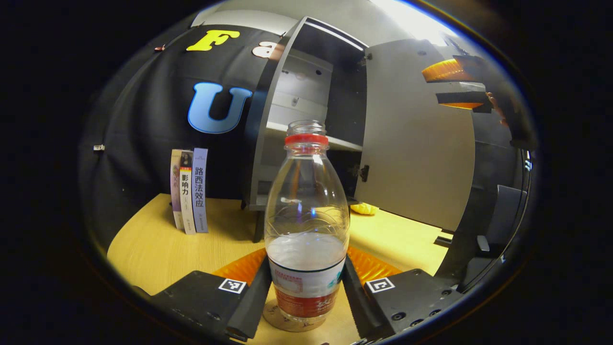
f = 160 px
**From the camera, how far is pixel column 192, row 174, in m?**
Approximately 0.29 meters

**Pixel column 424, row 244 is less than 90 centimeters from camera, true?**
Yes

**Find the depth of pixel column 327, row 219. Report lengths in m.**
Approximately 0.08 meters

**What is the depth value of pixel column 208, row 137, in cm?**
Approximately 58 centimeters

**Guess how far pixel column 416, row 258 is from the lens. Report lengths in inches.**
Approximately 12 inches

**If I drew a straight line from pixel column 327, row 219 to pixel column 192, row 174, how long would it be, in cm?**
Approximately 35 centimeters

